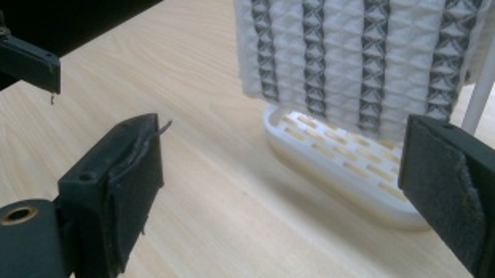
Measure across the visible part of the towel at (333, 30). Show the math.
Physical size: about 14.1 cm
Endpoints: (237, 30), (491, 30)
Size in pixels = 491 - 237 = 254 px
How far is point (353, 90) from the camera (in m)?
0.206
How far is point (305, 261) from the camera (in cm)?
23.9
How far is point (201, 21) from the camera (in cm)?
51.6
